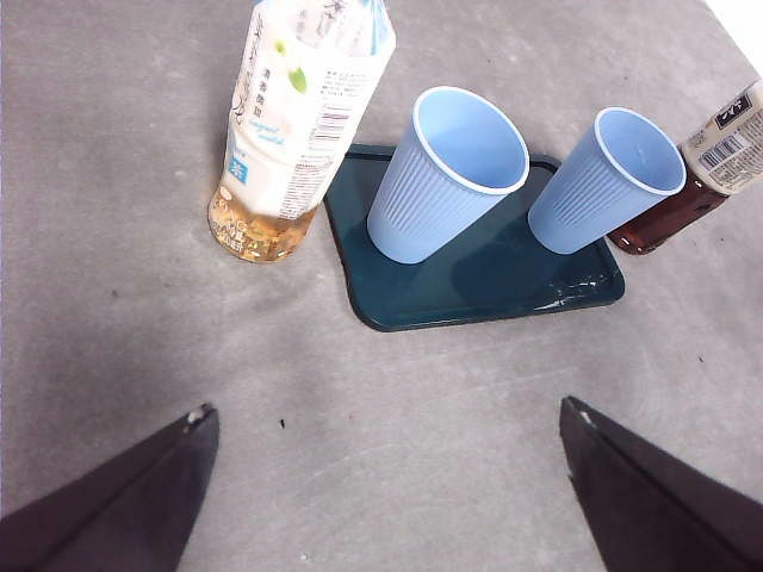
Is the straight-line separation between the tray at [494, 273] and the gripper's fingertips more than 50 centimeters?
no
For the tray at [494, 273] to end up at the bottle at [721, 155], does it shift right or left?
right
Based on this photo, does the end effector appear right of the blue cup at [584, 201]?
no
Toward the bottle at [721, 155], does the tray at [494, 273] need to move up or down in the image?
up
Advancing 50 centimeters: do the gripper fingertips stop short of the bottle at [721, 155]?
no
